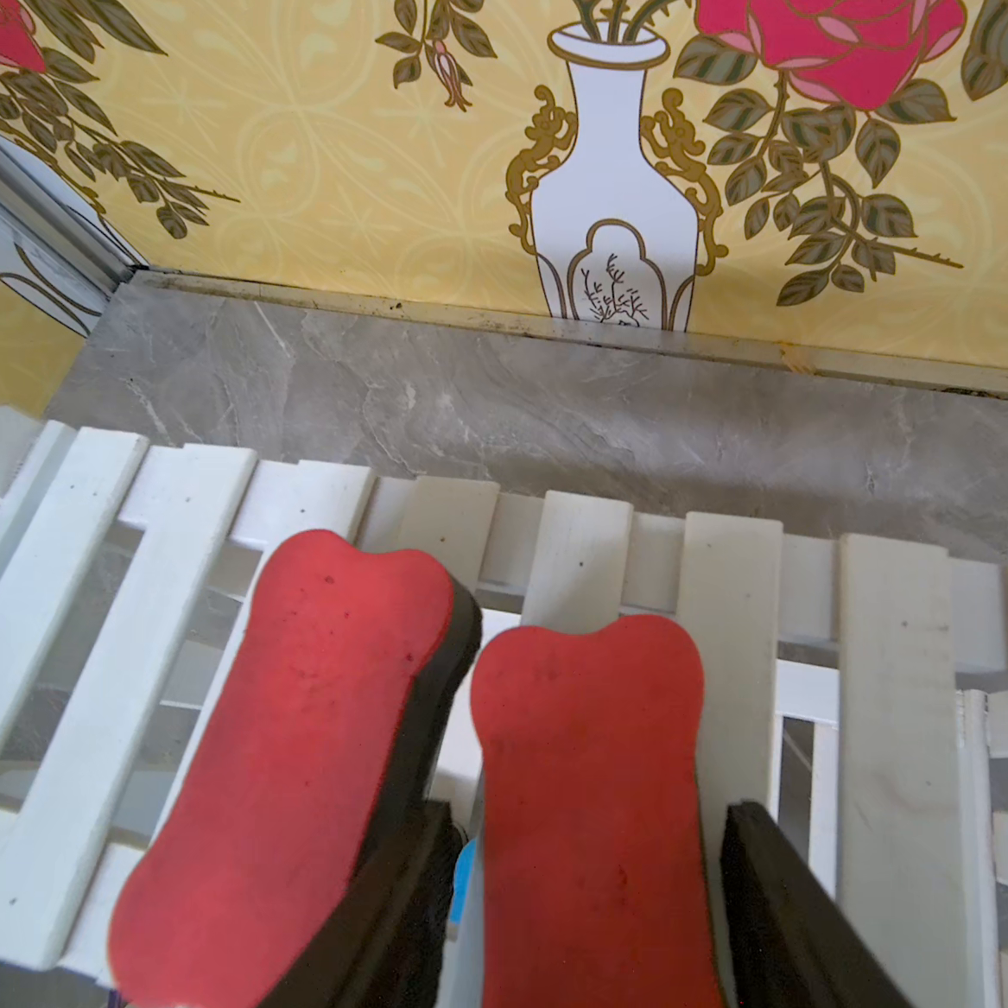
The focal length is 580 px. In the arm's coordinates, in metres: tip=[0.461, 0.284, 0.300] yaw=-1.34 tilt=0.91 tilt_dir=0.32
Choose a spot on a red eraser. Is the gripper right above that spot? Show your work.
Red eraser: at (586, 723)
Where the gripper would land: (579, 834)
Error right in the image ≈ 0.002 m
Error up in the image ≈ 0.015 m
Image right, in the arm's axes = (cos(yaw), sin(yaw)) = (cos(-1.34), sin(-1.34)) = (0.229, -0.973)
Image up, in the arm's axes = (-sin(yaw), cos(yaw)) = (0.973, 0.229)
Move = error right × image right + error up × image up = 0.002 × (0.229, -0.973) + 0.015 × (0.973, 0.229) = (0.015, 0.001) m
New position = tip + move = (0.461, 0.284) + (0.015, 0.001) = (0.476, 0.285) m
Length of the move = √(0.015² + 0.001²) = 0.015 m
Lined up (within 0.02 m)? 0.015 < 0.02, so yes
